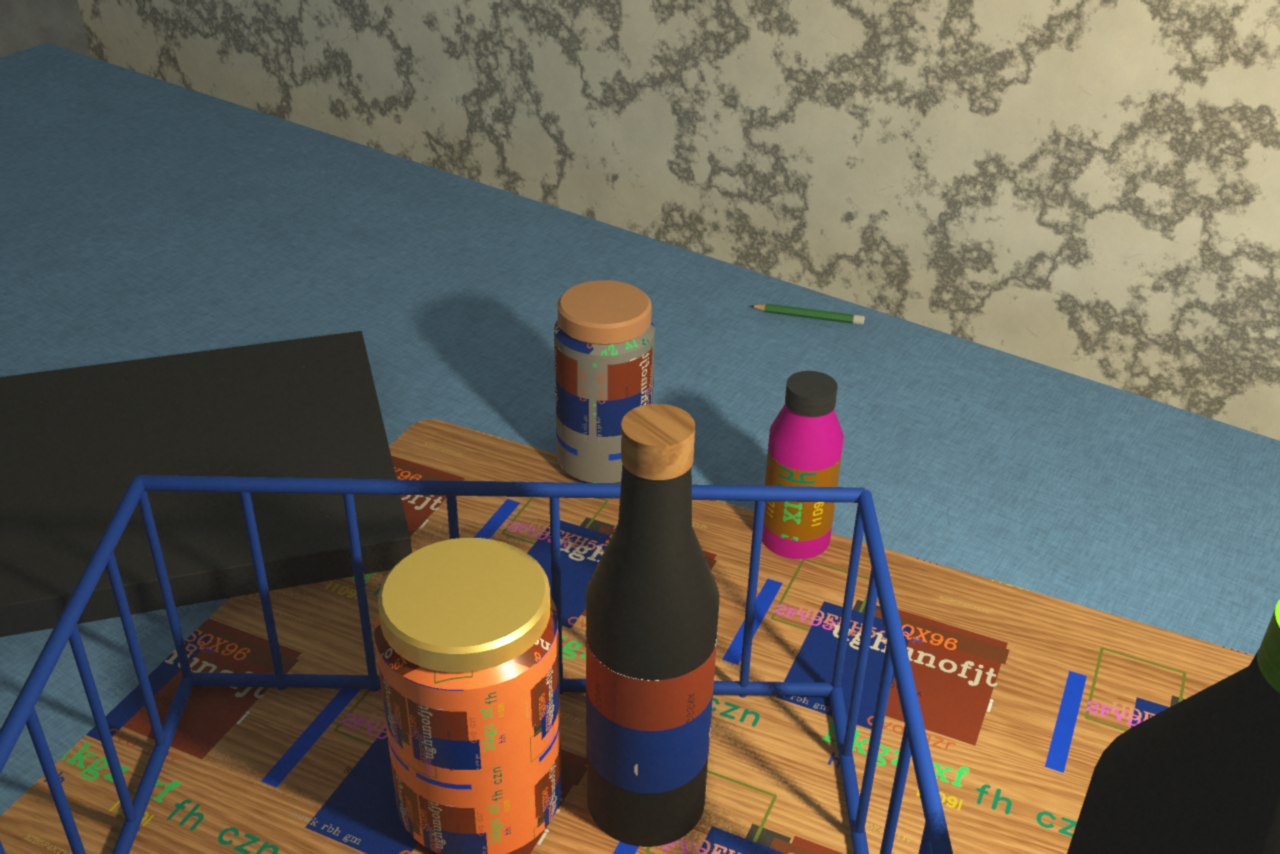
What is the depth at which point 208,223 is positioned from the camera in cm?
118.5

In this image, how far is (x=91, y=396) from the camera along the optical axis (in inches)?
35.97

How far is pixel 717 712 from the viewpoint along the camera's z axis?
0.717 m

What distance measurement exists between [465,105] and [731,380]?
1.624 ft

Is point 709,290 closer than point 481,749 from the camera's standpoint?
No

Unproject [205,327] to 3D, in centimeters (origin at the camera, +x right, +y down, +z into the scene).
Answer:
(-34.2, -7.8, 103.8)

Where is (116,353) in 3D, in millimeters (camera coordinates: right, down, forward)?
(-398, -56, 1004)

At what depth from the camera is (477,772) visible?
1.953 ft

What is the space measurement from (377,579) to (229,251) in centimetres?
46.4

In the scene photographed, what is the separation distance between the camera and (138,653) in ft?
2.110

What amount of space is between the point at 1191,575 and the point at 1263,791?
0.514m

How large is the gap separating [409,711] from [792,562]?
312 mm

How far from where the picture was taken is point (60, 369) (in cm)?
94.1

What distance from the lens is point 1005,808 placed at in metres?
0.668

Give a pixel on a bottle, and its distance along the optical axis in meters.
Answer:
(803,463), 0.781 meters

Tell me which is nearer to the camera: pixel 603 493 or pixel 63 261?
pixel 603 493

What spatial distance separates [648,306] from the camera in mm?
827

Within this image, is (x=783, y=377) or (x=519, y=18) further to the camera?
(x=519, y=18)
